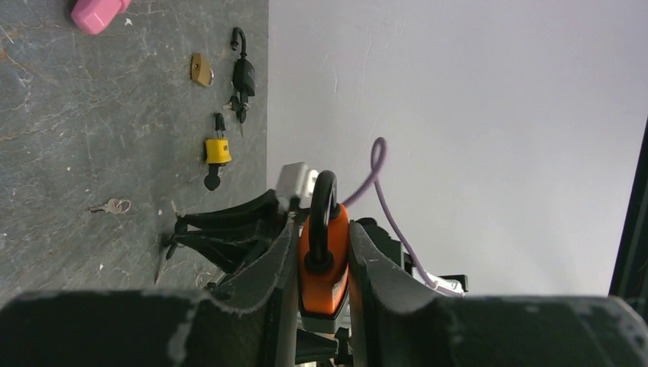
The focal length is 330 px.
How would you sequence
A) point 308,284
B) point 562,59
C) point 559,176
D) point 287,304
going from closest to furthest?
point 287,304 → point 308,284 → point 562,59 → point 559,176

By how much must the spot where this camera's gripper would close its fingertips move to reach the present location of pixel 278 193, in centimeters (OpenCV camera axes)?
(-4.5, -1.0, 15.4)

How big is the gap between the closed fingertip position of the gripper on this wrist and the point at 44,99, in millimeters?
236

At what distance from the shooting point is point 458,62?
2.638 ft

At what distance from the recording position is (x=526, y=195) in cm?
85.6

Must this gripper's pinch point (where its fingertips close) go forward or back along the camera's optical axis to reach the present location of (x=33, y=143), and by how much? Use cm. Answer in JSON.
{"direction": "forward", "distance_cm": 8.1}

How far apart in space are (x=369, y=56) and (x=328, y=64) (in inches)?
4.03

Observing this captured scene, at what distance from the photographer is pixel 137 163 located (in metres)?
0.342

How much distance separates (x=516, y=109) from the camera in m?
0.814

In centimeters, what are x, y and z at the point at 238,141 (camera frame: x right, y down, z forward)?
(-17.4, -8.3, 63.6)

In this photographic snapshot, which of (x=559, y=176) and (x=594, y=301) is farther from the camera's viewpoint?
(x=559, y=176)

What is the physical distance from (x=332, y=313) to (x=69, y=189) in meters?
0.248

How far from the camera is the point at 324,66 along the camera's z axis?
82.7 cm

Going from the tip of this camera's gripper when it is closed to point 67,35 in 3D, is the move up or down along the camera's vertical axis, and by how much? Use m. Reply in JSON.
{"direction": "up", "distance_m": 0.133}

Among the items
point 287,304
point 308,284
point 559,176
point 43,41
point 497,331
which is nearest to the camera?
point 497,331

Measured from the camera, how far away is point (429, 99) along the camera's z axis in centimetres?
82.8

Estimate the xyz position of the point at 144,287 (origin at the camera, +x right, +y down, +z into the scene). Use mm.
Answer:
(-208, 114, 367)

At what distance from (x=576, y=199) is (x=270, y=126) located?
0.814 meters

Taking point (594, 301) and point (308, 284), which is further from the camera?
point (308, 284)

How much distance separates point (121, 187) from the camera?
0.320 m

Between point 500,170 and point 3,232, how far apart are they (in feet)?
3.000

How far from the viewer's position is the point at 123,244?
12.94 inches

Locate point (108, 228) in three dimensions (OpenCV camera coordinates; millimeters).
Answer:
(-207, 41, 307)

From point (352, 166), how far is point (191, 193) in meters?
0.489

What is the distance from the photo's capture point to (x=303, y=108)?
850mm

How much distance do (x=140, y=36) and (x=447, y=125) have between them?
2.308ft
